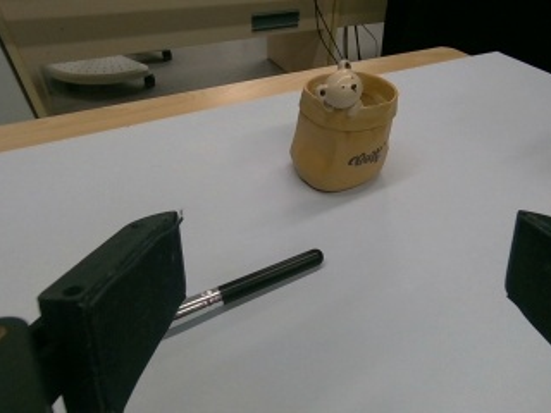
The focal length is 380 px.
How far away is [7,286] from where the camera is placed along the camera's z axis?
246 millimetres

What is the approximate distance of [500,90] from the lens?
1.598ft

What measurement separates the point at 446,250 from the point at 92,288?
0.840ft

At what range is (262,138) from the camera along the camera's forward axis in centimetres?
38.2

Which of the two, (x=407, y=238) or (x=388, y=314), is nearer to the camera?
(x=388, y=314)

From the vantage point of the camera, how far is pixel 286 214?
0.296 meters

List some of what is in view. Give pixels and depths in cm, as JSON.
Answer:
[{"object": "black brush", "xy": [247, 284], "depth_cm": 23.3}]

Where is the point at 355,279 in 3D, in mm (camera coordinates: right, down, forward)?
(54, 49, 247)

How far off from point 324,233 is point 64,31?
1.306m

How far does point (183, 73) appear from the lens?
2002 millimetres

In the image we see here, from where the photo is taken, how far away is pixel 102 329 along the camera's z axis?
6.6cm

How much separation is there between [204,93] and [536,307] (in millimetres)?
476

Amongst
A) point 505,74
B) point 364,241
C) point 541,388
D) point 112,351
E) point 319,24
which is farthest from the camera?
point 319,24

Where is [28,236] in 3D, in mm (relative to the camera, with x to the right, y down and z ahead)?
(-174, 21, 279)

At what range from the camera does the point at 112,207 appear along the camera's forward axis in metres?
0.302

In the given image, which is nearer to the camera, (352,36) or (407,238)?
(407,238)

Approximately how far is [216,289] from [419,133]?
0.287 metres

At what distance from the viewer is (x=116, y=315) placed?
70mm
